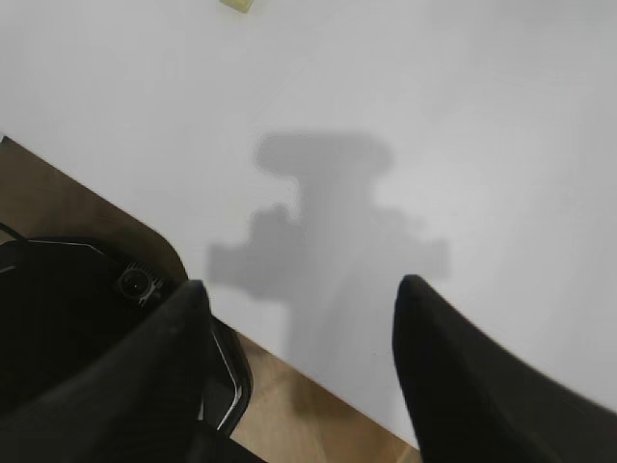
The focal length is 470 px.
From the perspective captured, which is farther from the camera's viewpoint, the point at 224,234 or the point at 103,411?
the point at 224,234

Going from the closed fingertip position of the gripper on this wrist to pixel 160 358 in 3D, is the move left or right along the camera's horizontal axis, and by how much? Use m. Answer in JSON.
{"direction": "left", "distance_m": 0.025}

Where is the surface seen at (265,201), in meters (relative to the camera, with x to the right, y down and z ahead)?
(-0.029, -0.008, 0.301)

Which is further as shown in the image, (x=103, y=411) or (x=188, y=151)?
(x=188, y=151)

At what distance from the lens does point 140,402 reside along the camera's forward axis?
7.2cm

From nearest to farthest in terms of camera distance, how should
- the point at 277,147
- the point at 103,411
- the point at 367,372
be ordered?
the point at 103,411 → the point at 367,372 → the point at 277,147

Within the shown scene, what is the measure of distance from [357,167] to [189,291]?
0.703 ft

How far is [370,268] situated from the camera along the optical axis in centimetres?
29.5

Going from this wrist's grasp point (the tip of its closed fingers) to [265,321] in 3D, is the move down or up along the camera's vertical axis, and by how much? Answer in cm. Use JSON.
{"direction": "down", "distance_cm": 4.0}

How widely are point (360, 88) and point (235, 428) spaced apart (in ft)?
2.714

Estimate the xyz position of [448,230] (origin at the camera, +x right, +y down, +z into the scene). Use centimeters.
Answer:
(8.8, 1.0, 30.2)

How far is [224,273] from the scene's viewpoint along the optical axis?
290mm

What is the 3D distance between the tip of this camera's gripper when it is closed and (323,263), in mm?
173

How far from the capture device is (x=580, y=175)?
314 millimetres

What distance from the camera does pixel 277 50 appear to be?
1.065ft

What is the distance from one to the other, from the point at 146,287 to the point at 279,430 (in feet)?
1.292

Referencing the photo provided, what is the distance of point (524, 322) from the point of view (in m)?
0.292

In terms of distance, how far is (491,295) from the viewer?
0.294m

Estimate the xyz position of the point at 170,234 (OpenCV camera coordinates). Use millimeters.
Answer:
(-87, 13, 294)

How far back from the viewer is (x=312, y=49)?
1.069 ft

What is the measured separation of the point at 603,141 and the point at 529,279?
4.32 inches

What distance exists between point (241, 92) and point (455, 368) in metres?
0.269

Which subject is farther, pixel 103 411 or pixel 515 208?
pixel 515 208

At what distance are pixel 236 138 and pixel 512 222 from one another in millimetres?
186

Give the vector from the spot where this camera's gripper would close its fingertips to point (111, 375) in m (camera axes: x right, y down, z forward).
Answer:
(-0.031, 0.001, -0.044)

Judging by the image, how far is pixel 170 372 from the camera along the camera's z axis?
0.088 m

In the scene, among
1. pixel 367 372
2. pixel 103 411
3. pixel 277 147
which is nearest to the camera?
pixel 103 411
